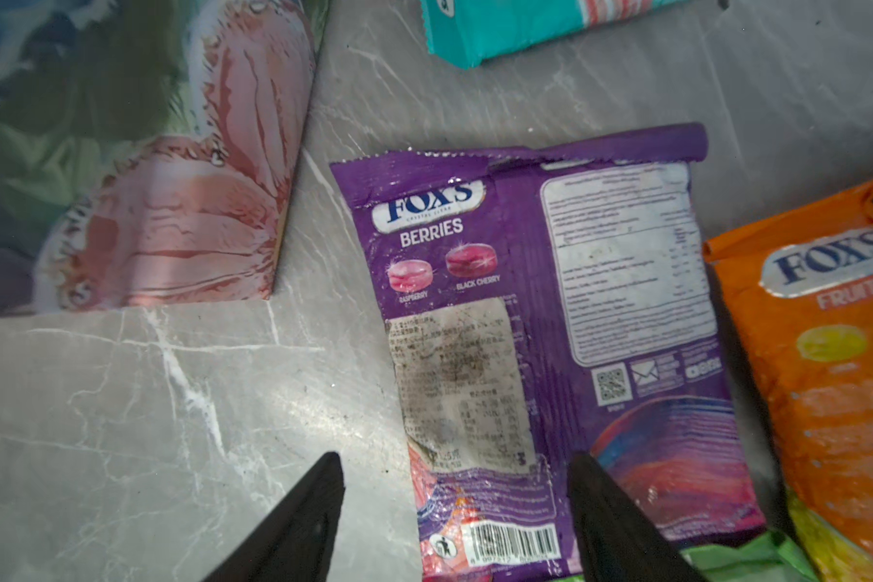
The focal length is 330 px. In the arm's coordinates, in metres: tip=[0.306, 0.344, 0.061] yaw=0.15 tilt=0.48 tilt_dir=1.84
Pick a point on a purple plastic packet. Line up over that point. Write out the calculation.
Purple plastic packet: at (535, 253)
Spot straight below the gripper: (455, 427)
Offset right in the picture ≈ 0.028 m
Offset up in the picture ≈ 0.060 m
Picture right, in the arm's axes = (cos(yaw), sin(yaw)) = (cos(0.15), sin(0.15)) = (0.989, 0.149)
Picture up, in the arm's axes = (-sin(yaw), cos(yaw)) = (-0.149, 0.989)
Move = offset right · picture right + offset up · picture up = 0.028 · (0.989, 0.149) + 0.060 · (-0.149, 0.989) = (0.019, 0.064) m
New position = tip + move = (0.306, 0.344) + (0.019, 0.064) = (0.325, 0.408) m
Distance to move = √(0.019² + 0.064²) = 0.067 m
Already lined up (within 0.02 m)? 0.067 ≥ 0.02, so no
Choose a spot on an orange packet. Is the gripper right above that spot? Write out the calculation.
Orange packet: at (822, 271)
Spot straight below the gripper: (455, 427)
Offset right in the picture ≈ 0.124 m
Offset up in the picture ≈ 0.053 m
Picture right, in the arm's axes = (cos(yaw), sin(yaw)) = (cos(0.15), sin(0.15)) = (0.989, 0.149)
Picture up, in the arm's axes = (-sin(yaw), cos(yaw)) = (-0.149, 0.989)
Move = offset right · picture right + offset up · picture up = 0.124 · (0.989, 0.149) + 0.053 · (-0.149, 0.989) = (0.115, 0.071) m
New position = tip + move = (0.306, 0.344) + (0.115, 0.071) = (0.421, 0.415) m
Distance to move = √(0.115² + 0.071²) = 0.135 m
Lined up (within 0.02 m)? 0.135 ≥ 0.02, so no
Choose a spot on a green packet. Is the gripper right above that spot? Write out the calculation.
Green packet: at (476, 31)
Spot straight below the gripper: (455, 427)
Offset right in the picture ≈ 0.009 m
Offset up in the picture ≈ 0.138 m
Picture right, in the arm's axes = (cos(yaw), sin(yaw)) = (cos(0.15), sin(0.15)) = (0.989, 0.149)
Picture up, in the arm's axes = (-sin(yaw), cos(yaw)) = (-0.149, 0.989)
Move = offset right · picture right + offset up · picture up = 0.009 · (0.989, 0.149) + 0.138 · (-0.149, 0.989) = (-0.012, 0.138) m
New position = tip + move = (0.306, 0.344) + (-0.012, 0.138) = (0.294, 0.482) m
Distance to move = √((-0.012)² + 0.138²) = 0.139 m
Lined up (within 0.02 m)? 0.139 ≥ 0.02, so no
